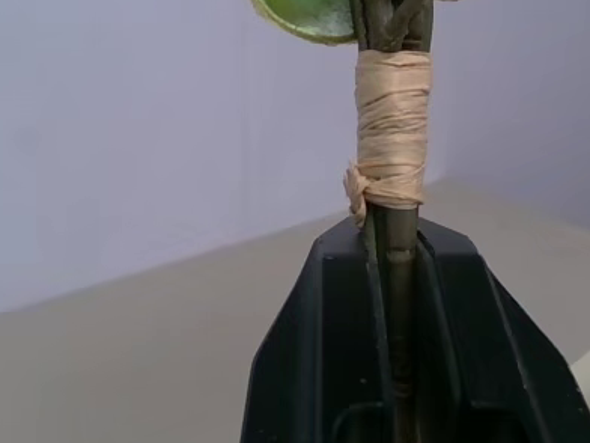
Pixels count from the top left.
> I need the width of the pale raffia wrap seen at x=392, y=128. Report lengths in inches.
~0.4 inches
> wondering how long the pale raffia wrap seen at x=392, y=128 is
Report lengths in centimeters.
~2.3 centimeters
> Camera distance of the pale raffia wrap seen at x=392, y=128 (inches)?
~3.5 inches
